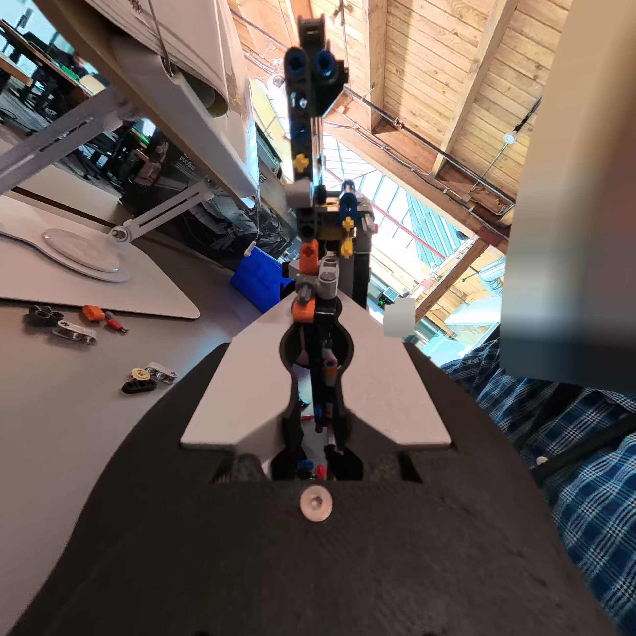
Query: The pale mat located at (103,292) or the surface at (82,106): which one is nearer the camera? Return JSON.
Result: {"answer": "surface at (82,106)"}
Query: The surface at (168,229): how much farther than the surface at (100,469) (centimeters)? Return JSON.
Result: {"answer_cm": 43.3}
Query: How far does the camera sit from the grey beam located at (74,332) (centimeters)? Return JSON.
Result: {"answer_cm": 18.1}
